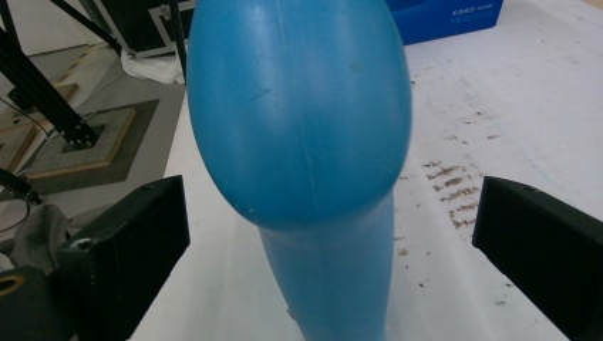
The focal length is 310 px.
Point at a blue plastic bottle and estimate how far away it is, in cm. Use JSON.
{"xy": [297, 77], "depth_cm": 5.3}
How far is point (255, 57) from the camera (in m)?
0.06
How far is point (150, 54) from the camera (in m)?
1.83
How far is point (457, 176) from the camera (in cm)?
23.2
